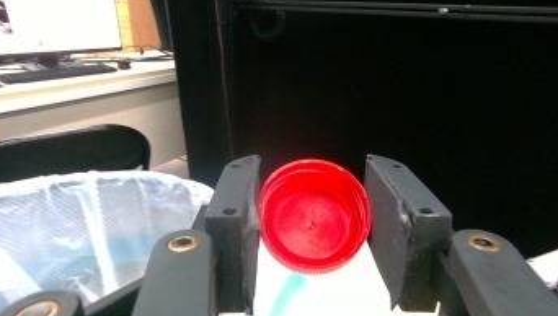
need distance point (447, 20) to point (22, 114)
A) 153 centimeters
B) 84 centimeters
C) 25 centimeters
D) 46 centimeters
-> A) 153 centimeters
need distance point (123, 201) to point (403, 155)
A) 192 centimeters
B) 126 centimeters
C) 83 centimeters
-> B) 126 centimeters
need distance point (53, 49) to point (289, 158)
A) 119 centimeters
B) 178 centimeters
C) 266 centimeters
-> A) 119 centimeters
Quick one: depth of point (22, 114)?
A) 129 centimeters
B) 304 centimeters
C) 198 centimeters
-> A) 129 centimeters
Report the depth value at point (403, 155).
A) 47 centimeters
B) 139 centimeters
C) 81 centimeters
-> B) 139 centimeters
How much distance separates the camera from point (146, 199)?
A) 29 centimeters
B) 18 centimeters
C) 11 centimeters
D) 7 centimeters
-> A) 29 centimeters
